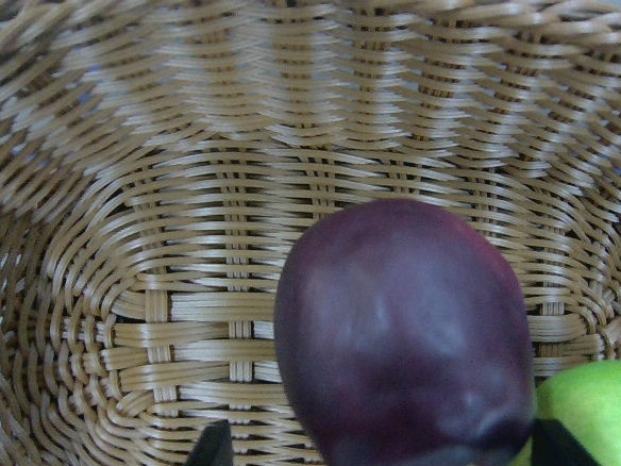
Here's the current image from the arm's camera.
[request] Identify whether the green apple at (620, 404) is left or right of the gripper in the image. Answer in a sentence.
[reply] Relative to my fingers, the green apple at (620, 404) is on my right.
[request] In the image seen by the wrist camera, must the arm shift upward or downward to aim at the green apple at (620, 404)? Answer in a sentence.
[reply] Pointing the TCP at the green apple at (620, 404) means moving it in the image up.
